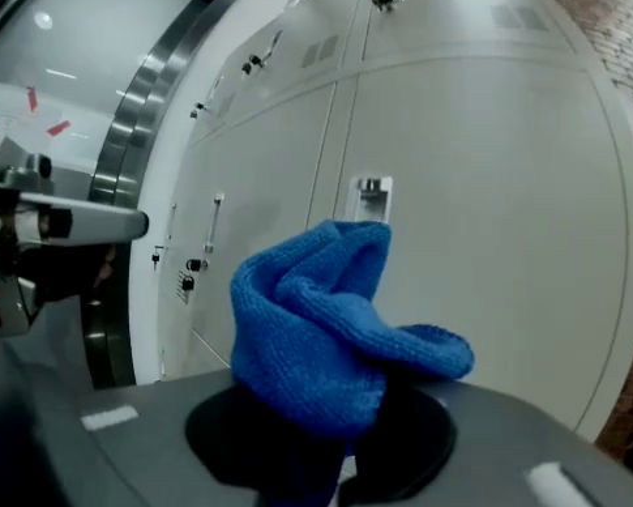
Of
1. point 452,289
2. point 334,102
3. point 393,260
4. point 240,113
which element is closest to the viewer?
point 452,289

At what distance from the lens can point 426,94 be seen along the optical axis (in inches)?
5.76

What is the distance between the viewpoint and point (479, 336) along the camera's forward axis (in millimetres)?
110

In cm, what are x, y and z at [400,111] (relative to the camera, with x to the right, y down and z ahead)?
(8.1, -14.1, 16.1)

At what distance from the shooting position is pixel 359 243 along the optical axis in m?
0.082

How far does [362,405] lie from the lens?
53mm

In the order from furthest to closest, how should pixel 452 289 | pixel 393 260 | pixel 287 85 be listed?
pixel 287 85, pixel 393 260, pixel 452 289

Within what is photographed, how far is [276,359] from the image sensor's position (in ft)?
0.180

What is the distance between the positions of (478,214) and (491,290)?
0.185ft

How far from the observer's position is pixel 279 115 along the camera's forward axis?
0.269m

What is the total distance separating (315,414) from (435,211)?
0.154m

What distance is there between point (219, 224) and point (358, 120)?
0.271m

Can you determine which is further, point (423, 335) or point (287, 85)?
point (287, 85)

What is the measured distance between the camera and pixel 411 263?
14.6 centimetres

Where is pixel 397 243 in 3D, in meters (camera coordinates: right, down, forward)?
(0.067, -0.008, 0.155)

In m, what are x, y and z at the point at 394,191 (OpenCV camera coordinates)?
(0.068, -0.054, 0.160)

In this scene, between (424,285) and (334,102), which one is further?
(334,102)

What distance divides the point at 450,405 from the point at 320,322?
47 mm

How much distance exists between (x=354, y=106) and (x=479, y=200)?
16.8 centimetres

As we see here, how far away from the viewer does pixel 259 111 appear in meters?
0.309

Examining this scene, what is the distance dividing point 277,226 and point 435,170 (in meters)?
0.179

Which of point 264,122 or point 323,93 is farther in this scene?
point 264,122

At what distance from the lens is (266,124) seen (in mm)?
285
